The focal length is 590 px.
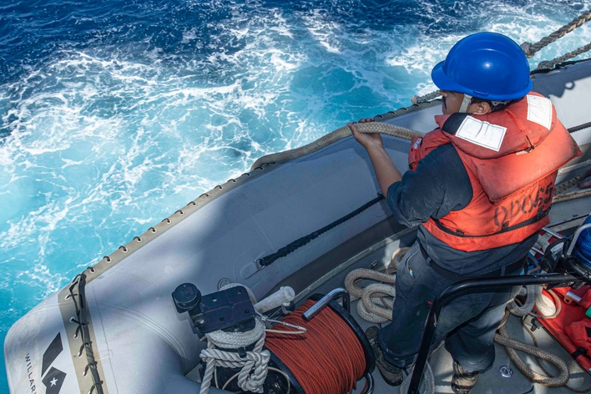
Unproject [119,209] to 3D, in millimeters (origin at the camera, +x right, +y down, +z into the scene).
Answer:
(-1947, 133, 6641)

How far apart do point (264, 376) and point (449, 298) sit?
0.89 m

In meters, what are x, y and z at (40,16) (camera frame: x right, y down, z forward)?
(-3.83, -2.72, 9.00)

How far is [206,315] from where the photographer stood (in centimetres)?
227

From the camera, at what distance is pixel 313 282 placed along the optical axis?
3.26 m

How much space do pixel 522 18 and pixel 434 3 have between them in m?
1.32

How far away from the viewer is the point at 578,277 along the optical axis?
1.81m

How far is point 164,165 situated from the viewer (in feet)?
23.0

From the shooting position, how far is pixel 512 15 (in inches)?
342

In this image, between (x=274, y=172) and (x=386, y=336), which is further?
(x=274, y=172)

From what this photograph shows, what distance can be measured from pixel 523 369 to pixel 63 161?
19.4ft

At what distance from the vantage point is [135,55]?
27.2ft

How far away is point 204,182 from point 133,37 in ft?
9.86

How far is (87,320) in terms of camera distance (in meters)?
2.52

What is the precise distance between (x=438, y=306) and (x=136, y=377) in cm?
121

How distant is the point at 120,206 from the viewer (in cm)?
666

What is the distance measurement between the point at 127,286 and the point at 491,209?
63.8 inches

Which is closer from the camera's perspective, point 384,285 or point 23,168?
point 384,285

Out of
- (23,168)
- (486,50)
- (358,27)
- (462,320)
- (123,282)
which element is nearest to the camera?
(486,50)

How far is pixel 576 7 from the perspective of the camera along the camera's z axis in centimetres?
885

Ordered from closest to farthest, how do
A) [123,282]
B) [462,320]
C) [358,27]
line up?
1. [462,320]
2. [123,282]
3. [358,27]

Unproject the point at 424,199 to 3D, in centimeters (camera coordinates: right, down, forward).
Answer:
(40, 1, 184)
